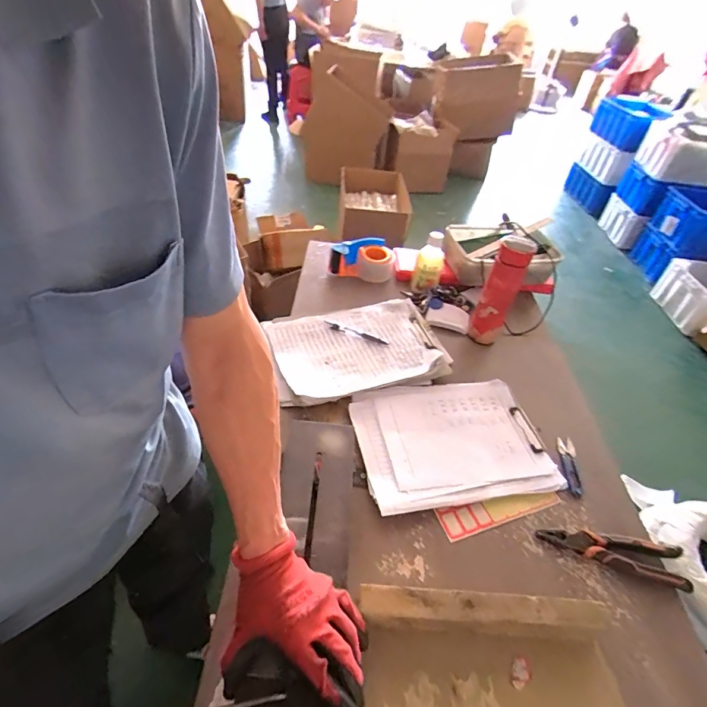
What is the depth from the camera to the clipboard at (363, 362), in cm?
79.3
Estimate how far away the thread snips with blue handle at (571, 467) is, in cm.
68.0
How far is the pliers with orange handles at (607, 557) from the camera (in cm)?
56.2
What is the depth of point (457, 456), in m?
0.667
